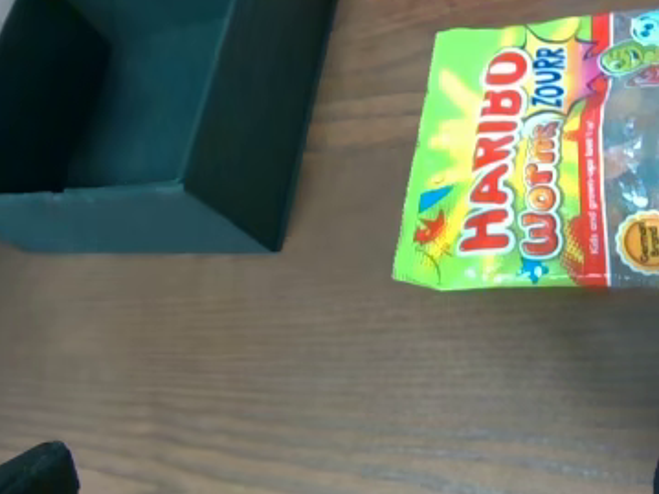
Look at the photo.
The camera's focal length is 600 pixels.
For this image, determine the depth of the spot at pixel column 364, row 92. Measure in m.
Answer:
roughly 0.341 m
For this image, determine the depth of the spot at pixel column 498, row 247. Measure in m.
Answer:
roughly 0.252 m
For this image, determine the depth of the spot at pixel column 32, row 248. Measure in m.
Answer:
roughly 0.400 m
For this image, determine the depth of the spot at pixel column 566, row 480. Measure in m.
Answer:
roughly 0.218 m
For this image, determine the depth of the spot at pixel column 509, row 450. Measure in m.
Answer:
roughly 0.231 m
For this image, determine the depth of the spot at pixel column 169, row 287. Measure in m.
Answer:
roughly 0.349 m
